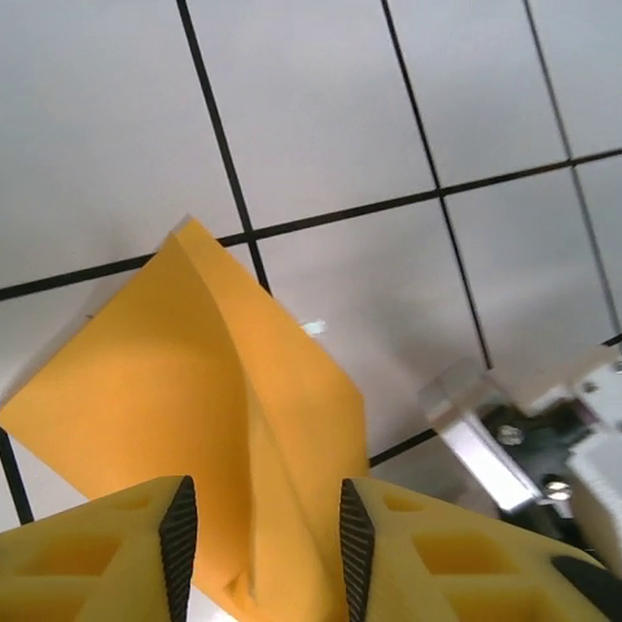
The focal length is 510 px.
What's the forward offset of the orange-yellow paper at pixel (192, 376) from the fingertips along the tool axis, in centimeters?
Around 8.3 centimeters.

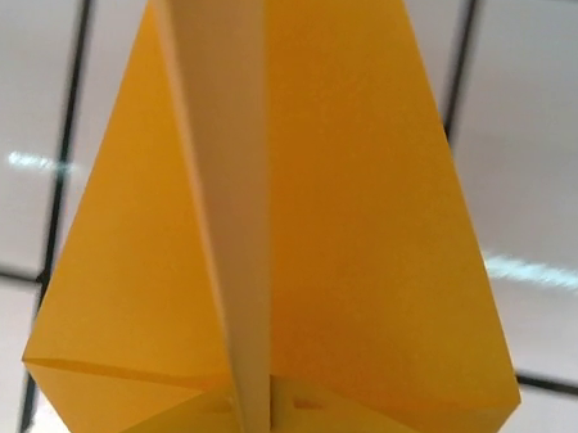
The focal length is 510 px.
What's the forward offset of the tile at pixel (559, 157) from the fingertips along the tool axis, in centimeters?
Around 5.4 centimeters.

